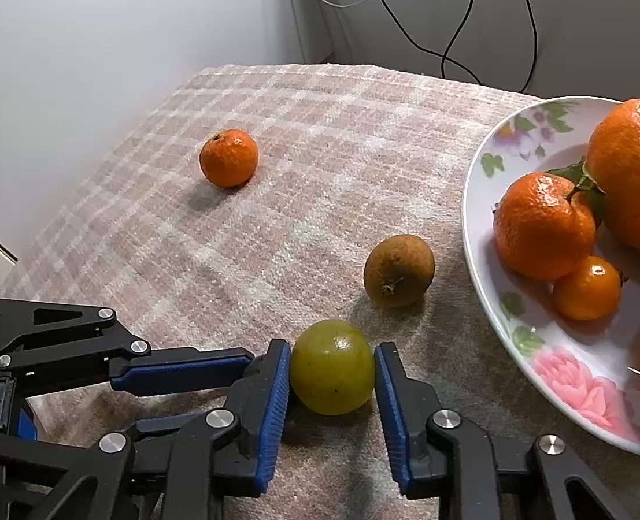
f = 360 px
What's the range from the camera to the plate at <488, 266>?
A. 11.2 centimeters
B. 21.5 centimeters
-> A.
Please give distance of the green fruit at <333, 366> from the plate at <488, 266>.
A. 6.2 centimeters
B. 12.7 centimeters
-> A.
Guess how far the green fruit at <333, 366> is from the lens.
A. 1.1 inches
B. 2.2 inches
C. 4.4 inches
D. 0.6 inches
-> C.
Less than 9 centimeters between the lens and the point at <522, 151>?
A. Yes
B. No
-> B.
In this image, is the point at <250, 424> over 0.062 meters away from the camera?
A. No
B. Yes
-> B.
